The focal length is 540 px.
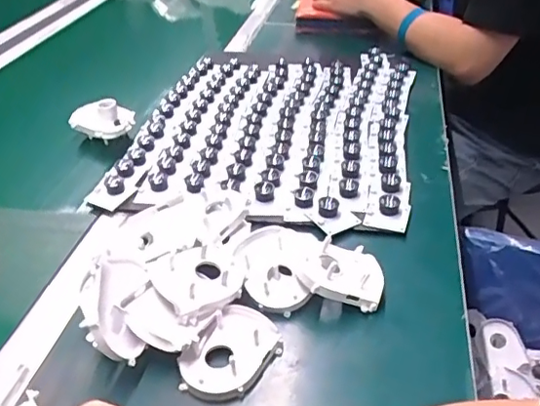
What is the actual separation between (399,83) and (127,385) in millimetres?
574

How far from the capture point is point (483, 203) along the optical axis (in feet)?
3.486

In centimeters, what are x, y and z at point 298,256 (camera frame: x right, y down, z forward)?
(2.7, 5.0, 51.0)

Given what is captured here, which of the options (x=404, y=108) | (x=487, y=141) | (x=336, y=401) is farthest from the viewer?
(x=487, y=141)

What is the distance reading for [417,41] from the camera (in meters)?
0.878

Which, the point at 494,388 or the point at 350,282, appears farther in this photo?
the point at 494,388

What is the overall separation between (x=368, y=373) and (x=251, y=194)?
0.797 feet

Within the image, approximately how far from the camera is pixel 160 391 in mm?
426

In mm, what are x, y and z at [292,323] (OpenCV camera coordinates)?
(20, 106, 478)

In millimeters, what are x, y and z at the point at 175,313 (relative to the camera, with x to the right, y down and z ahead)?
(-77, 91, 446)

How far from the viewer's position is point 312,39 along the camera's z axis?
986mm

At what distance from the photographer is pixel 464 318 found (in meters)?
0.474

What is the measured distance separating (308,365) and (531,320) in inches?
20.26

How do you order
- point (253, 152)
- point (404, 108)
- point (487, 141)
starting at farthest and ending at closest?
point (487, 141)
point (404, 108)
point (253, 152)

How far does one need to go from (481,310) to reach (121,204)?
56.9 centimetres

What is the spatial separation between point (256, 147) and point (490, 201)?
58.9cm

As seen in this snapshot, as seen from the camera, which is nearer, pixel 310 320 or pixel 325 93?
pixel 310 320

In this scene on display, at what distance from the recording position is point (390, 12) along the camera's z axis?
2.956ft

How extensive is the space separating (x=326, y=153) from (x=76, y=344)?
14.41 inches

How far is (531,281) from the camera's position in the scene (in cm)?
79.7

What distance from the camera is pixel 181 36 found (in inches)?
65.43

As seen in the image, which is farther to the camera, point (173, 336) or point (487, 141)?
point (487, 141)

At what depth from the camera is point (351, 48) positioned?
37.59 inches
